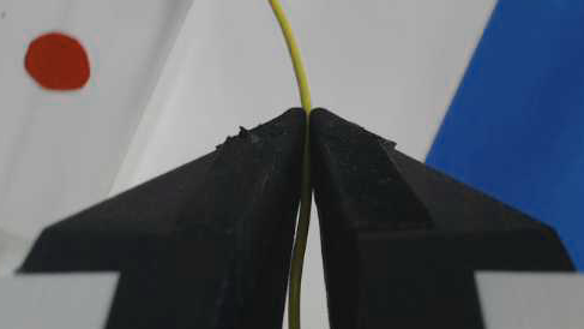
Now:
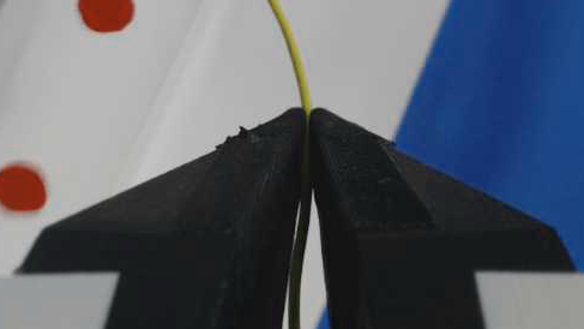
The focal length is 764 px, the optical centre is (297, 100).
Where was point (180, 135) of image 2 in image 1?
[242, 0]
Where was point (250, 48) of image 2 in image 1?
out of view
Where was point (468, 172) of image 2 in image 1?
[578, 45]
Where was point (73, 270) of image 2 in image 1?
on the gripper
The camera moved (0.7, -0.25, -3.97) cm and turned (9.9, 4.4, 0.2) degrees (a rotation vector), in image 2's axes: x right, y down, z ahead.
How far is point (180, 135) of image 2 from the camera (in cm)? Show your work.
Same point in image 1: (242, 0)
Lens distortion: small
Without the rotation = (242, 0) rotated by (-9.9, -4.4, -0.2) degrees = (183, 133)
Parallax in x = 183 - 180 = 3 px, too small to triangulate
Depth ≈ 26.9 cm
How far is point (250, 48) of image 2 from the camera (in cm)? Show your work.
Same point in image 1: out of view, so can't triangulate
Depth ≈ 27.7 cm
